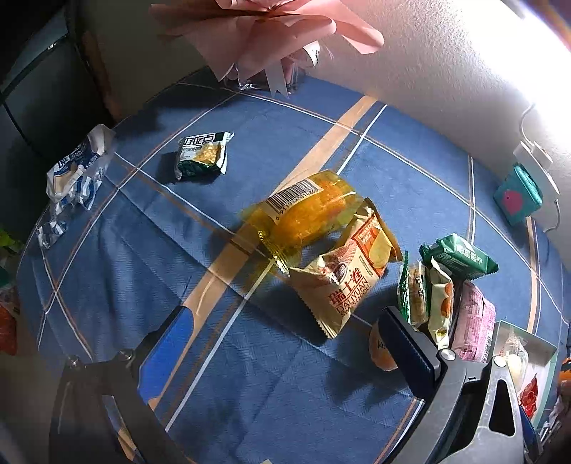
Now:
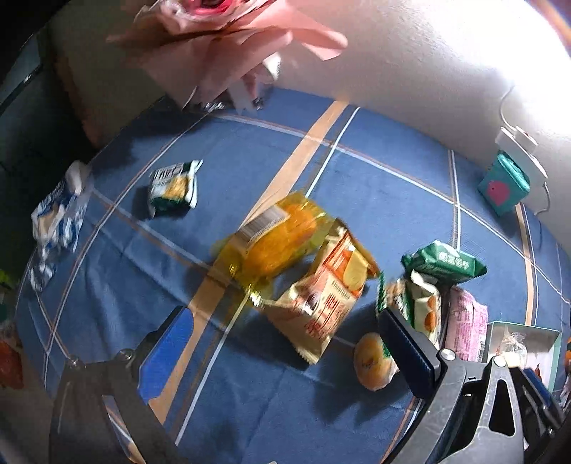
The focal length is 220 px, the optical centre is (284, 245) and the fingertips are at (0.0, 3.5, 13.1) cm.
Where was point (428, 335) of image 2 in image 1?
[442, 322]
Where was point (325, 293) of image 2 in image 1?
[351, 266]
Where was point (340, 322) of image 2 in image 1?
[362, 298]
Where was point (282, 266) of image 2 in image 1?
[311, 237]
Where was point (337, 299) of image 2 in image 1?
[361, 274]
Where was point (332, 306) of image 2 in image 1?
[357, 280]
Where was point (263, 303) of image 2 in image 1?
[289, 270]
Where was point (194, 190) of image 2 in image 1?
[224, 159]
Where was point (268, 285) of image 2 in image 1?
[295, 254]
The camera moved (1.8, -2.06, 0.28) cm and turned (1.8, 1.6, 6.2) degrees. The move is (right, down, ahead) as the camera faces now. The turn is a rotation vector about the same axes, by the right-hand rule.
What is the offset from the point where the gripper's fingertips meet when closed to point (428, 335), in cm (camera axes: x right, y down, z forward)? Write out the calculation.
Same point in image 1: (442, 322)
Lens distortion: too large to triangulate
Estimated depth ≈ 13.6 cm
Right of the camera ≈ 11.4 cm
Down from the camera ≈ 7.1 cm
Offset = (right, down, depth) - fingertips = (11.4, 7.1, 13.6) - (0.0, 3.5, 13.1) = (11.4, 3.6, 0.5) cm
Between the fingers? no
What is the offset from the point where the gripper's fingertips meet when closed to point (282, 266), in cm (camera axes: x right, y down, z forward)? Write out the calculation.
Same point in image 1: (311, 237)
Lens distortion: small
Without the rotation = (311, 237) rotated by (-1.8, -1.6, -6.2) degrees = (304, 241)
Parallax in y = 241 - 266 = -25 px
Pixels from centre = 241 - 245 = -4 px
Depth = (focal length * move down - pixels from centre * move ahead) / parallax = (220 * (-2.06) - (-4) * 0.28) / (-25) = (-453.2 - (-1.12)) / (-25) = -452.08 / (-25) = 18.1 cm
Right of the camera = (x - centre x) * depth / focal length = (282 - 284) * 18.1 / 220 = -0.2 cm
Down from the camera = (y - centre y) * depth / focal length = (266 - 245) * 18.1 / 220 = 1.7 cm
Offset = (right, down, depth) - fingertips = (-0.2, 1.7, 18.1) - (0.0, 3.5, 13.1) = (-0.2, -1.8, 5.0) cm
Between the fingers? no
